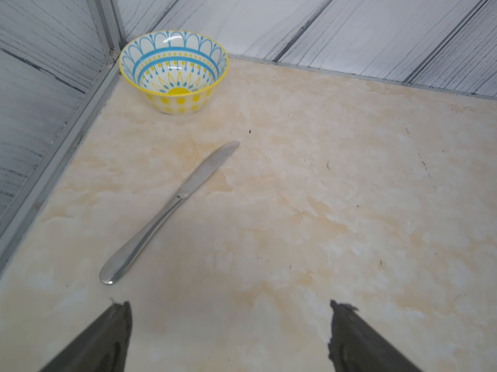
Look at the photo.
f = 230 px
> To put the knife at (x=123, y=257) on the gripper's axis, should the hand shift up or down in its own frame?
You'd move down.
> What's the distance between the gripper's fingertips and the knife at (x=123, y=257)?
I'd put it at 12.4 cm.
